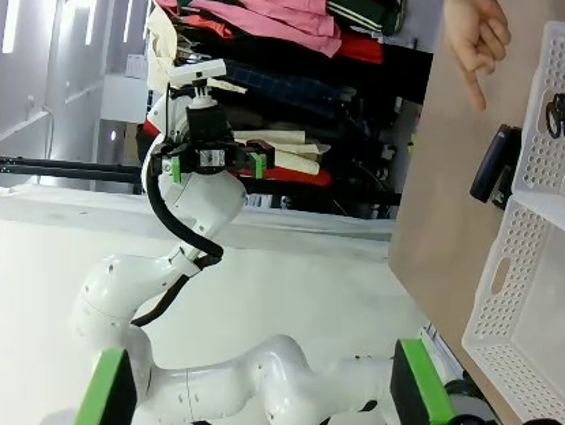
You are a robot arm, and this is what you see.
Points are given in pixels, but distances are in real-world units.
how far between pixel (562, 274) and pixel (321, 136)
1.56 m

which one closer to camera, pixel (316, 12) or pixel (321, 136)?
It's pixel (316, 12).

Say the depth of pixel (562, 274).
Around 0.53 m.

